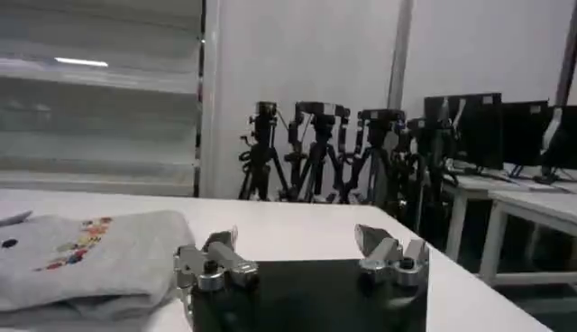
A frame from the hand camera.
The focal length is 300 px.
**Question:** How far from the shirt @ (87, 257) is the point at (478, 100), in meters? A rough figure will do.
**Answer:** 1.6

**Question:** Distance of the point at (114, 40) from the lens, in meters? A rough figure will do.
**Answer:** 1.3

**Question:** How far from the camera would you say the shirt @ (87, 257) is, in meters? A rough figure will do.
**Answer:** 0.3

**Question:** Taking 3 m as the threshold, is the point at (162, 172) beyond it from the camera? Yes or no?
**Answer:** No

